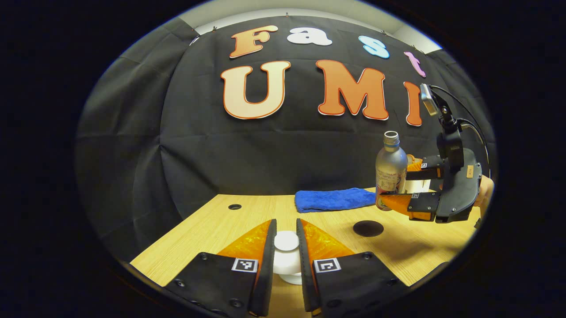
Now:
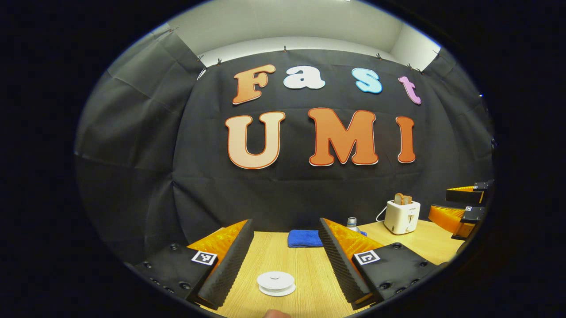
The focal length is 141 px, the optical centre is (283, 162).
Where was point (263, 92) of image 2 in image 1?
[265, 46]
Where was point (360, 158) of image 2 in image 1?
[371, 112]
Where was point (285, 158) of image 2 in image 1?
[291, 106]
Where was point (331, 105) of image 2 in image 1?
[339, 60]
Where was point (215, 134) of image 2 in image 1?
[209, 88]
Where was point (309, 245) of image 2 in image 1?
[322, 208]
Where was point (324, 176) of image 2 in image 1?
[334, 127]
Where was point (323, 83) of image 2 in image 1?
[329, 41]
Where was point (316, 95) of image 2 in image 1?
[323, 51]
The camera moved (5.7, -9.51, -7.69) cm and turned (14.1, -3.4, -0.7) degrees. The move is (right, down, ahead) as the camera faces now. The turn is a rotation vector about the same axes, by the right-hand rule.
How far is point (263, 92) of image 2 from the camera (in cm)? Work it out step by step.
In image 1: (265, 46)
Lens distortion: too large to triangulate
Depth ≈ 69.9 cm
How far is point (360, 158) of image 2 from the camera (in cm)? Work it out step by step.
In image 1: (371, 112)
Lens distortion: too large to triangulate
Depth ≈ 59.9 cm
